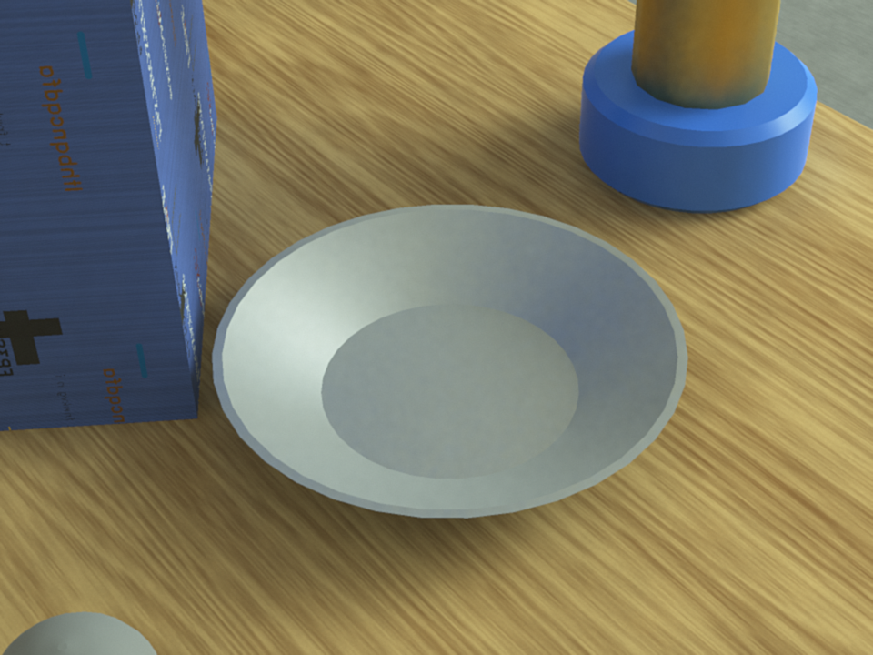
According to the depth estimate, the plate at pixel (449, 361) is 47.7 cm from the camera.
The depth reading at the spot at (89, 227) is 41.4 cm.
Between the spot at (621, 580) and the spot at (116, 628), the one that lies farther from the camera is the spot at (621, 580).
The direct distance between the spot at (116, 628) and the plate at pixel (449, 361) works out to 15.7 cm.
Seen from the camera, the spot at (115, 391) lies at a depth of 45.3 cm.
